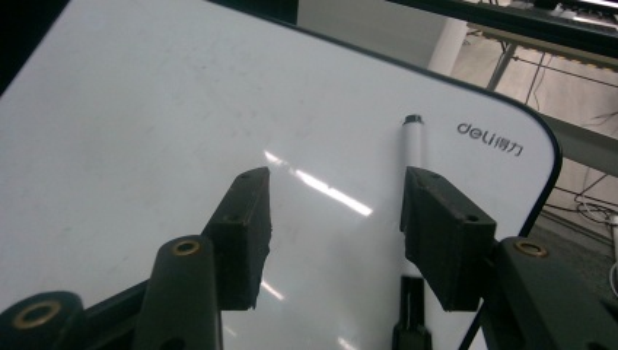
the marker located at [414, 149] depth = 15.4 cm
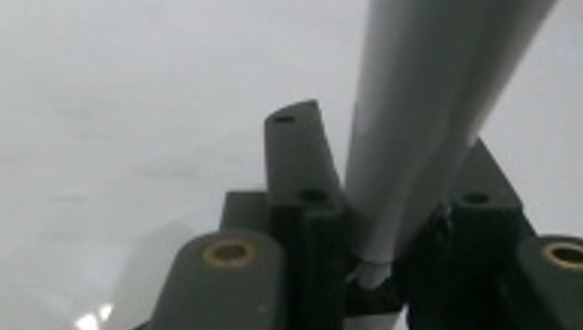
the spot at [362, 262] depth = 9.4 cm
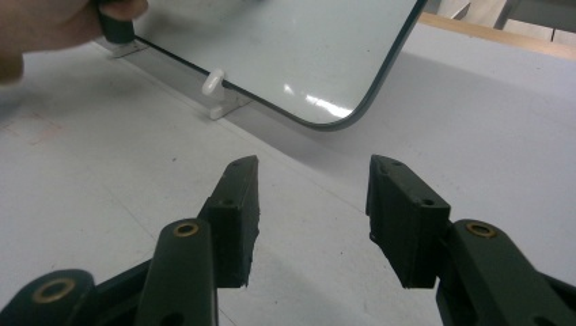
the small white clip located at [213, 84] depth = 22.2 cm
